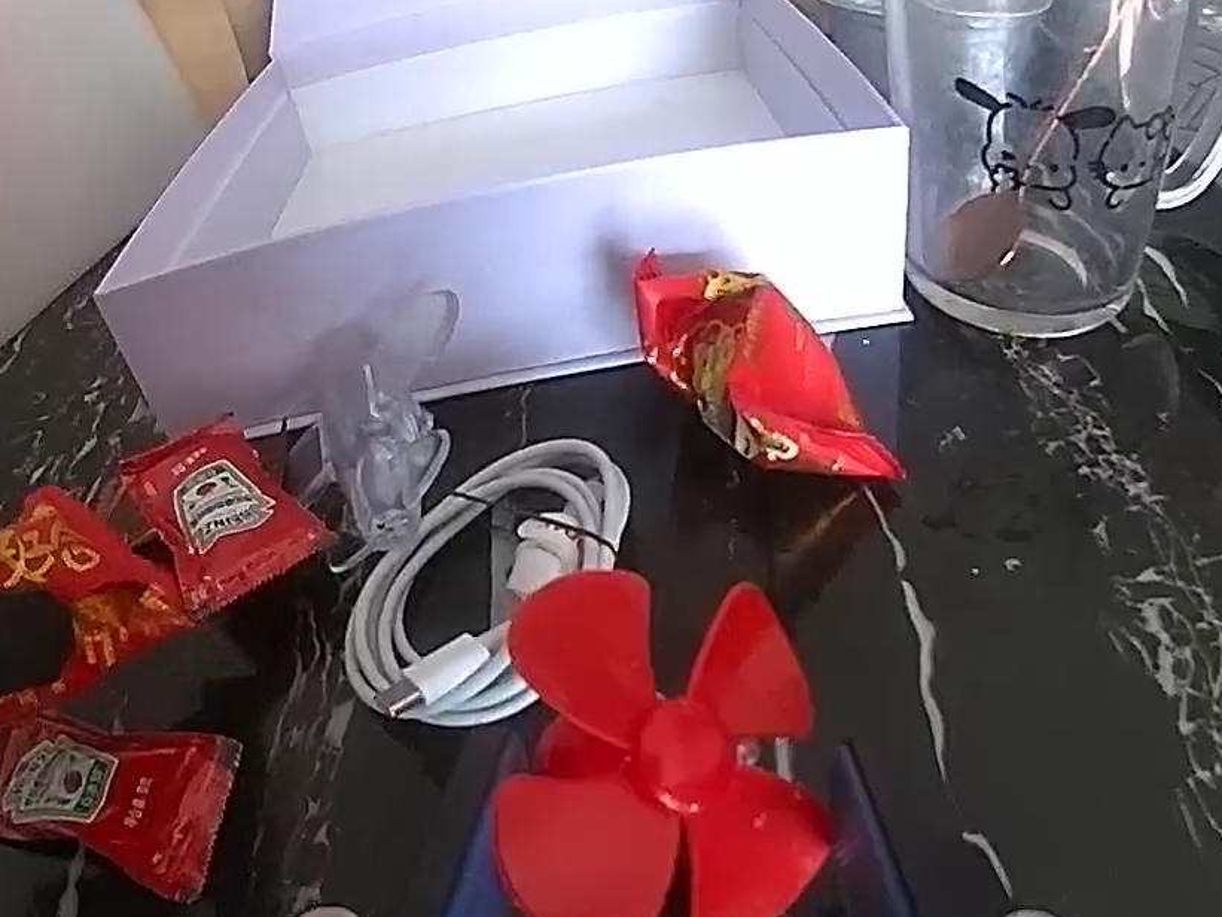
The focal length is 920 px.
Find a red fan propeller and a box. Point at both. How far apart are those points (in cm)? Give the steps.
Red fan propeller: at (642, 771), depth ≈ 10.7 cm
Box: at (533, 72), depth ≈ 38.9 cm
Difference across the image ≈ 24.5 cm
Depth difference = 38.9 - 10.7 = 28.2 cm
Distance = √(difference across the image² + depth difference²) = √(24.5² + 28.2²) = 37.4 cm
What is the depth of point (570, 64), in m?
0.389
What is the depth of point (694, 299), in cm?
20.5
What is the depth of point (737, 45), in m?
0.389
